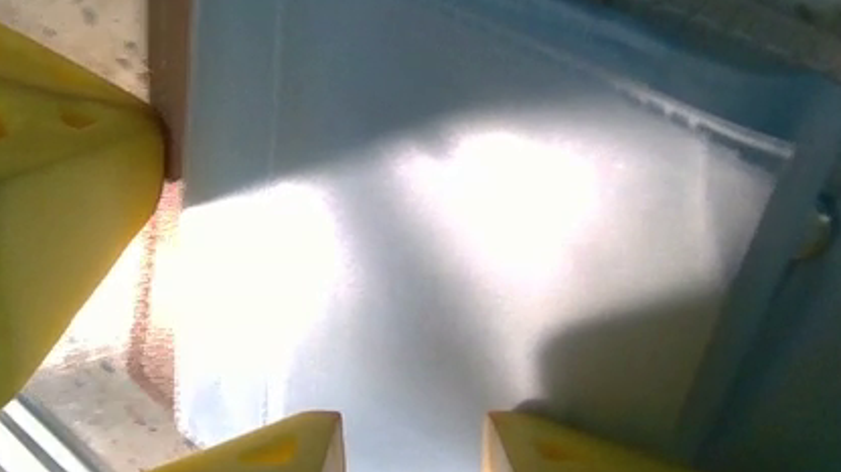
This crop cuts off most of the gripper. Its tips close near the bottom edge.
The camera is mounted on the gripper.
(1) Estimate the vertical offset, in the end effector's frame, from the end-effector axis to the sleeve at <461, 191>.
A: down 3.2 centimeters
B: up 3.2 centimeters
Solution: B
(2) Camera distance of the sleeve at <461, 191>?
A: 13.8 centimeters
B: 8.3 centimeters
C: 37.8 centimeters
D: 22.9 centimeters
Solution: B
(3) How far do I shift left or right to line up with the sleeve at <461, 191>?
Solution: Right 0.5 centimeters.
